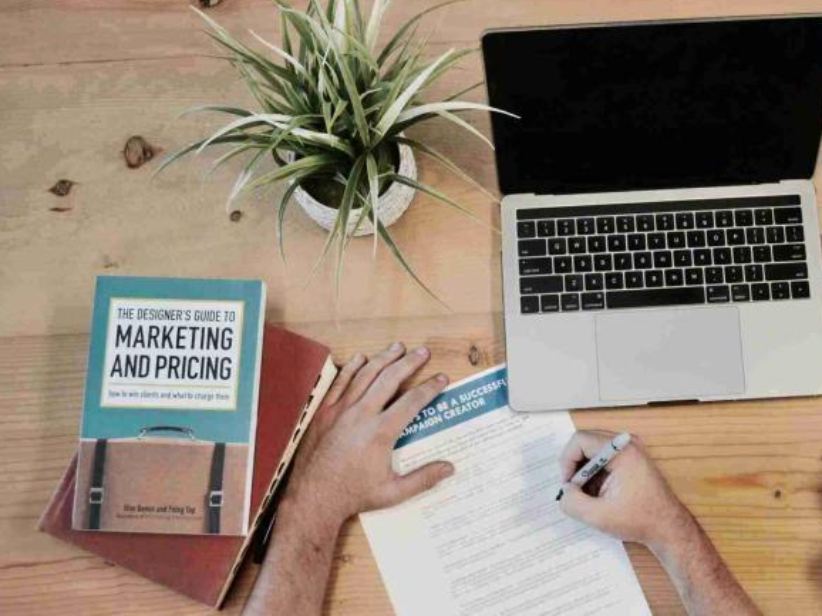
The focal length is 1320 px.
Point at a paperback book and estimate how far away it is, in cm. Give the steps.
Location: (171, 407)
Opposite edges: (154, 532), (188, 279)
Size in the image = sqrt((188 - 154)^2 + (532 - 279)^2) = 255 px
Actual size ≈ 22.6 cm
Depth = focal length * actual size / size in the image = 1320 * 22.6 / 255 = 117.0 cm
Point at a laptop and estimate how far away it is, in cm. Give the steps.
Location: (663, 208)
Opposite edges: (654, 401), (669, 23)
Size in the image = sqrt((669 - 654)^2 + (401 - 23)^2) = 378 px
Actual size ≈ 34.9 cm
Depth = focal length * actual size / size in the image = 1320 * 34.9 / 378 = 121.9 cm
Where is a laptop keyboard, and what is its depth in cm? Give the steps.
Location: (662, 255)
Opposite edges: (519, 261), (804, 246)
Size in the image = sqrt((804 - 519)^2 + (261 - 246)^2) = 285 px
Actual size ≈ 26.5 cm
Depth = focal length * actual size / size in the image = 1320 * 26.5 / 285 = 122.7 cm
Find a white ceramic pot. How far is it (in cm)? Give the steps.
Location: (384, 201)
Opposite edges: (310, 218), (415, 177)
Size in the image = sqrt((415 - 310)^2 + (218 - 177)^2) = 113 px
Actual size ≈ 10.3 cm
Depth = focal length * actual size / size in the image = 1320 * 10.3 / 113 = 120.3 cm
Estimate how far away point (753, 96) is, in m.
1.17
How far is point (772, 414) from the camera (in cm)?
121.9
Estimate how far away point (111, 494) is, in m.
1.16
